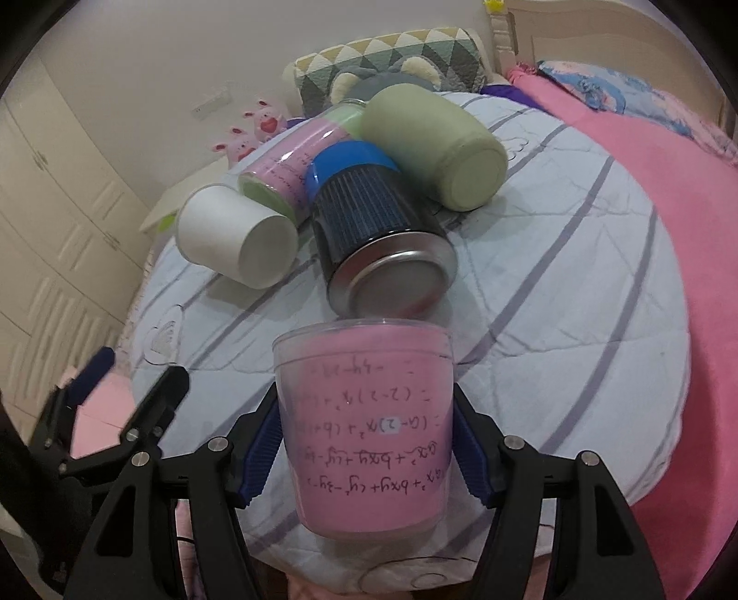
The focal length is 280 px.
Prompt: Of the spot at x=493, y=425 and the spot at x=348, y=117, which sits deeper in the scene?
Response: The spot at x=348, y=117 is farther.

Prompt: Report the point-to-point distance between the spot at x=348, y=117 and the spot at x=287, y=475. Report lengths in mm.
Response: approx 266 millimetres

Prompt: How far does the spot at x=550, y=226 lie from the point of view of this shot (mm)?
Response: Depth: 152 millimetres.

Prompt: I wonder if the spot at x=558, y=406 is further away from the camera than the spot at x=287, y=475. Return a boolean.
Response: false

